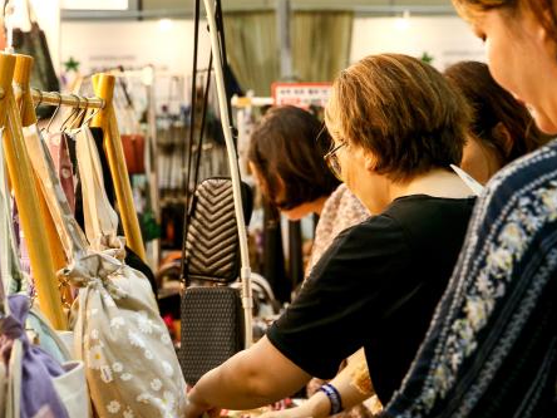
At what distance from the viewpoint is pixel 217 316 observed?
2539 mm

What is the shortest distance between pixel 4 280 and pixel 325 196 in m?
2.62

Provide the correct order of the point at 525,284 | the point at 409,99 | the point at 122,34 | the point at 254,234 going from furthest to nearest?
the point at 122,34
the point at 254,234
the point at 409,99
the point at 525,284

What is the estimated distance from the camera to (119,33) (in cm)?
922

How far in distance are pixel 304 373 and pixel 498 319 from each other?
0.92 m

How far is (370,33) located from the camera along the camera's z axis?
981 cm

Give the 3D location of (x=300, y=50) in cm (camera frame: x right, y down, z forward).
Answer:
(21, -149, 986)

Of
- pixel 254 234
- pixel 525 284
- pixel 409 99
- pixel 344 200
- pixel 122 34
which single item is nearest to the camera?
pixel 525 284

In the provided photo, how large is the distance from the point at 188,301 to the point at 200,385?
47cm

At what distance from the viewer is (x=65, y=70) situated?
348 inches

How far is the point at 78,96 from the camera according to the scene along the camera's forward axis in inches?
76.8

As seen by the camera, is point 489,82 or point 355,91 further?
point 489,82

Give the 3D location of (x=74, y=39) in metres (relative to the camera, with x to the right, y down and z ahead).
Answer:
(-1.80, -1.50, 9.21)

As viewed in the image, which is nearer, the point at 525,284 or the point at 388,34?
the point at 525,284

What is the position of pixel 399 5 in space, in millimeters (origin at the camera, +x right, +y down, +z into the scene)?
(1181, -1982, 10216)

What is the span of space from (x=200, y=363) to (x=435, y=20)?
24.8 feet

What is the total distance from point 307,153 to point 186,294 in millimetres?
1306

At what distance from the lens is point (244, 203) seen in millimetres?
3083

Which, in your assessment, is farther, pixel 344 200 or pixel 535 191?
pixel 344 200

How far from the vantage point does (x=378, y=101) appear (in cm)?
202

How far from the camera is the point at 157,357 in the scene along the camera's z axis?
1.64 m

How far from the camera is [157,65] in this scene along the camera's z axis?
9081 millimetres

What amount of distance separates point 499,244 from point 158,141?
676 cm
